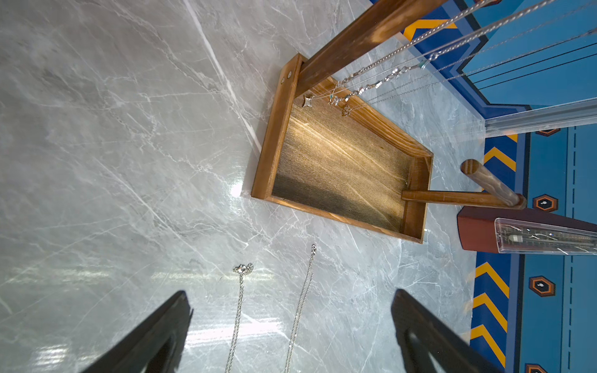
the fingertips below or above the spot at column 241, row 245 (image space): below
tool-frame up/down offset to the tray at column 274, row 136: 3 cm up
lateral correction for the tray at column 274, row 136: 2 cm left
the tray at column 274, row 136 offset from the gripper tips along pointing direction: 15 cm
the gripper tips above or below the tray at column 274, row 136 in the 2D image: below
